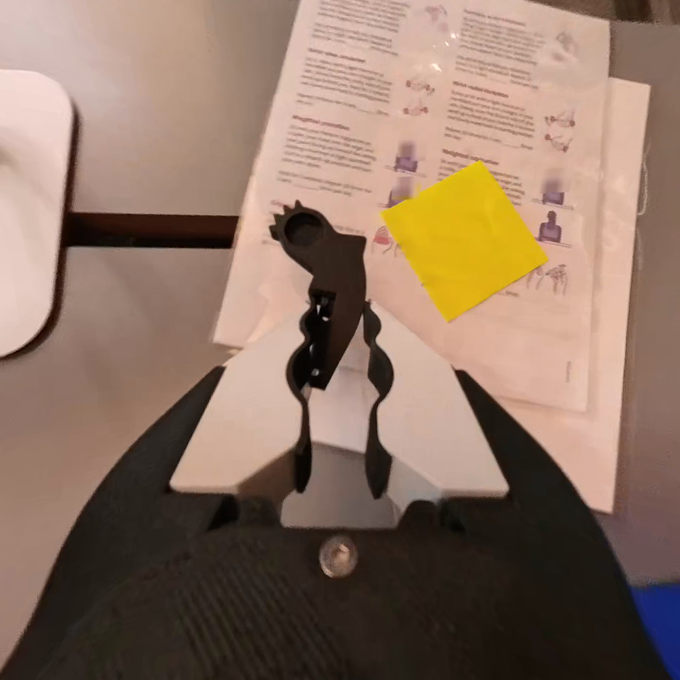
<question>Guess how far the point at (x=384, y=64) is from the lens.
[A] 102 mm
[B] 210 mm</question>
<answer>B</answer>
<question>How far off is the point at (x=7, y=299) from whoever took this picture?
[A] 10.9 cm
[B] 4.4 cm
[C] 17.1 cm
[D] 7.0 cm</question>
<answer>C</answer>
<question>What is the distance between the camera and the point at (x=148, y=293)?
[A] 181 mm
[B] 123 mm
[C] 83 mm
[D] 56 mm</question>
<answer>A</answer>
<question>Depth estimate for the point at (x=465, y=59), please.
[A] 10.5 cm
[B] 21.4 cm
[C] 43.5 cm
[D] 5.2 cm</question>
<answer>B</answer>
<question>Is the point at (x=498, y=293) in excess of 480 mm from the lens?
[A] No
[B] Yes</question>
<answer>A</answer>
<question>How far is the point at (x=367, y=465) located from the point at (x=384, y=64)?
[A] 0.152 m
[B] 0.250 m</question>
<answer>B</answer>
